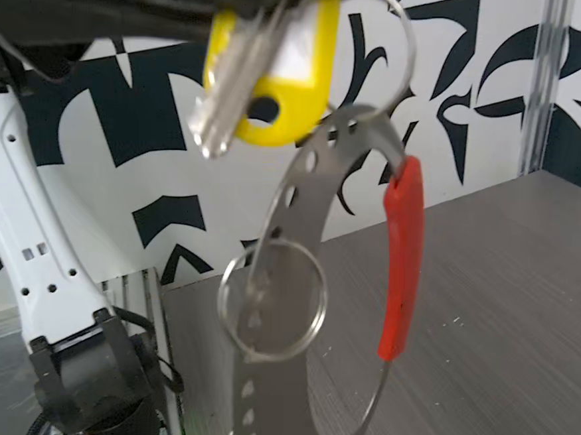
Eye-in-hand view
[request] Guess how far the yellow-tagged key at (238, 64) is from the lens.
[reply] About 80 mm from the camera.
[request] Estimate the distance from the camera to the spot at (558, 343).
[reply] Around 471 mm.
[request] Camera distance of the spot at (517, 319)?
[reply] Around 511 mm.
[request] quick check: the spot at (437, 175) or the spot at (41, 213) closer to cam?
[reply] The spot at (41, 213), it seems.
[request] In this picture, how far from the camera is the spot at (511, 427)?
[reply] Somewhere near 394 mm.
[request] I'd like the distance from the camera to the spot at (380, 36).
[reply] 699 mm.
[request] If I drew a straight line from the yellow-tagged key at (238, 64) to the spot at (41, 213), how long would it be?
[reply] approx 338 mm
